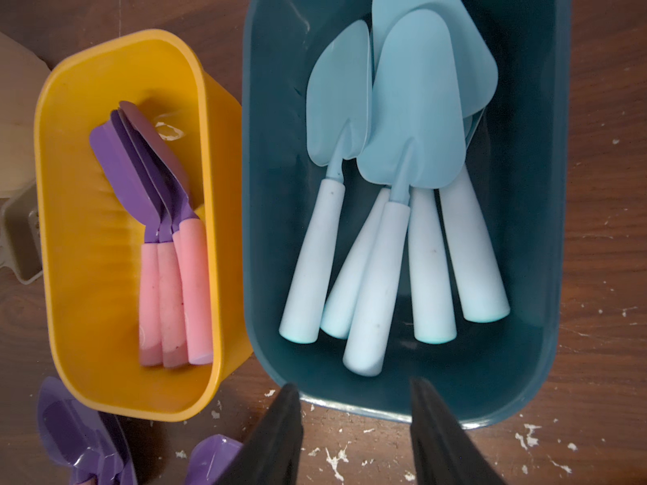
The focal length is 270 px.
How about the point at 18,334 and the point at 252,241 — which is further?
the point at 18,334

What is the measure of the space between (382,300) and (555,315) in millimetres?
88

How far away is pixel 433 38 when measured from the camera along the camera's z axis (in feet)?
0.50

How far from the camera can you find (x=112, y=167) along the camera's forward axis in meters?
0.24

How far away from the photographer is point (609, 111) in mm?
170

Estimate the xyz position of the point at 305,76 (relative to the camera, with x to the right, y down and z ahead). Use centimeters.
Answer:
(-1.3, -11.5, 20.3)

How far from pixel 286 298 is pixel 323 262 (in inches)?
1.51

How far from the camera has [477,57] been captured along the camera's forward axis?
0.16 metres

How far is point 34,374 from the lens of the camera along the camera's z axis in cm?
34.1

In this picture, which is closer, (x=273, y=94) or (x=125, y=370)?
(x=273, y=94)

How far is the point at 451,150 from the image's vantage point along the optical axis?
0.16 m

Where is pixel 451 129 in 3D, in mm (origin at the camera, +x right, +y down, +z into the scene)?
(76, -63, 158)

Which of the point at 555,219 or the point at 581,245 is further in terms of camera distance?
the point at 581,245

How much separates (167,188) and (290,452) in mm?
224

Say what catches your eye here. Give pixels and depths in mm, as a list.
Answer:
- yellow box [70, 210]: 253 mm

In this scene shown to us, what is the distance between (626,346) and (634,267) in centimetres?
4.8

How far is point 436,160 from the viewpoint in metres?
0.16

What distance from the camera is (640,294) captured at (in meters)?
0.16
